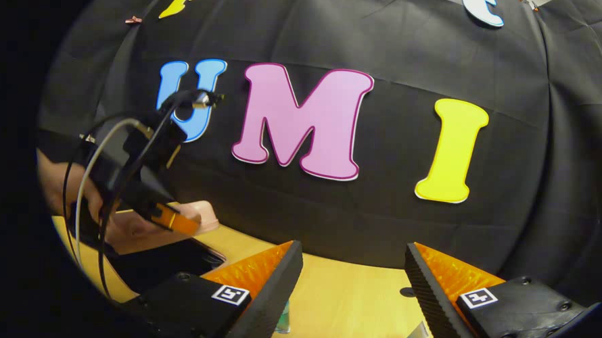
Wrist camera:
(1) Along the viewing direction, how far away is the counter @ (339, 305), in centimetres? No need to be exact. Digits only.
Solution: 43
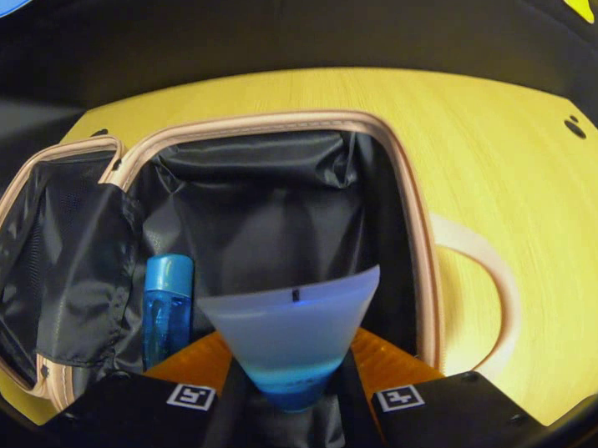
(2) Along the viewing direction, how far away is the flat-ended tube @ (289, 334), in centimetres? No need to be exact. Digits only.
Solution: 8
